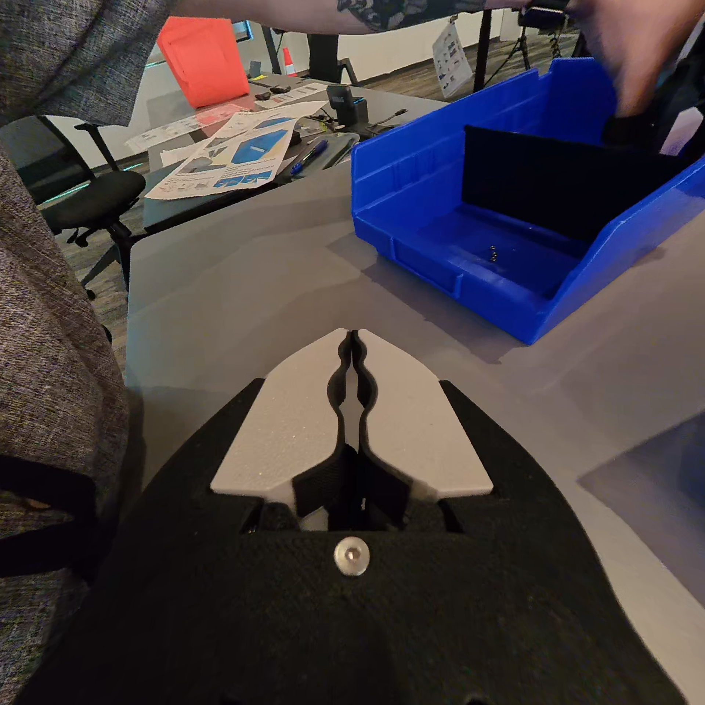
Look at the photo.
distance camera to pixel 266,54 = 368.3 centimeters
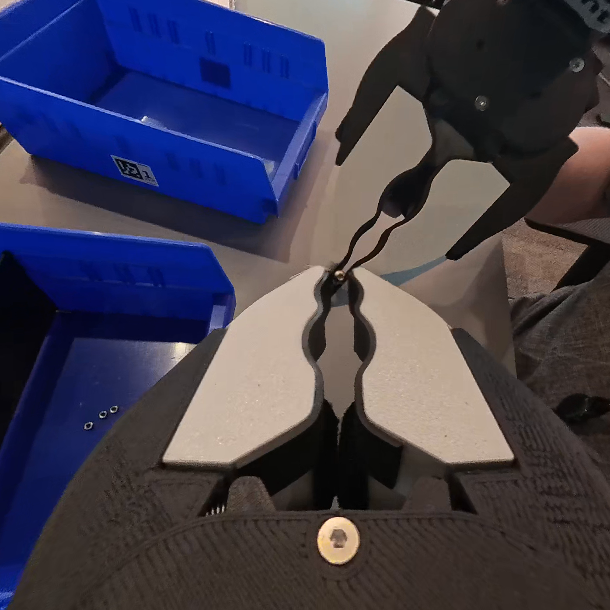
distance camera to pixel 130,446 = 7.1 centimeters
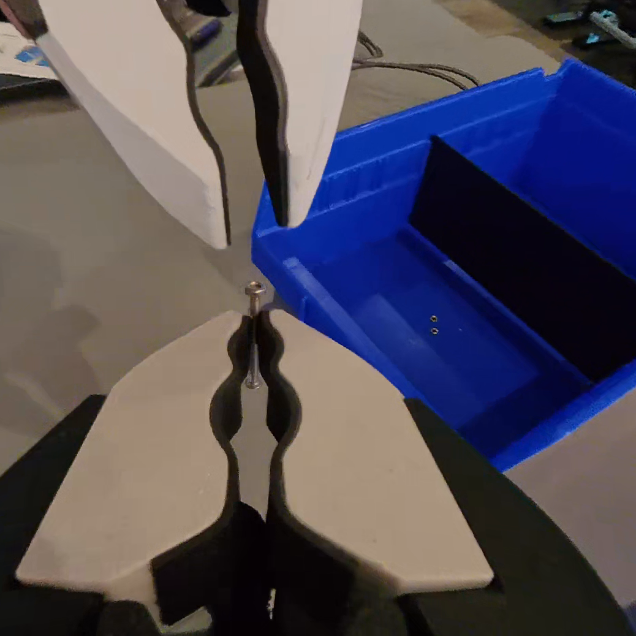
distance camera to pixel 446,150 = 37.1 centimeters
